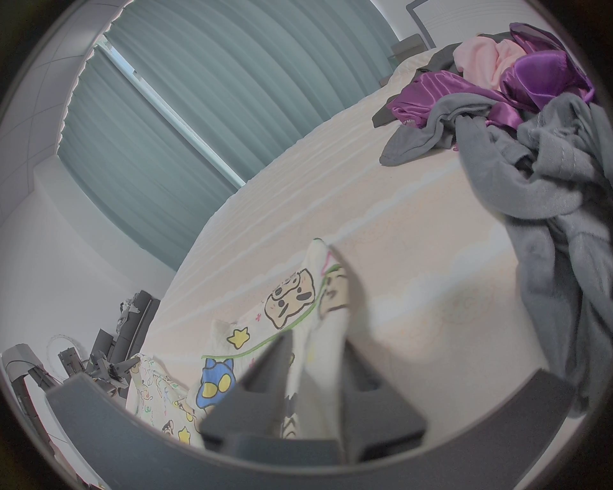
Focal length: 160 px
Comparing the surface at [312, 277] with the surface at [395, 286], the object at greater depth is the surface at [312, 277].
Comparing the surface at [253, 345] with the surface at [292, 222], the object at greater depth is the surface at [292, 222].
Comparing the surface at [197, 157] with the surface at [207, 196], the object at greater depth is the surface at [207, 196].
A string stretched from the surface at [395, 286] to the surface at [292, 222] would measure 14 centimeters.
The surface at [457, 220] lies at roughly 7 centimeters from the camera.
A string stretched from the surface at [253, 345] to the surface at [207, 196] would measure 155 centimeters.
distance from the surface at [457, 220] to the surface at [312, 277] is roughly 10 centimeters
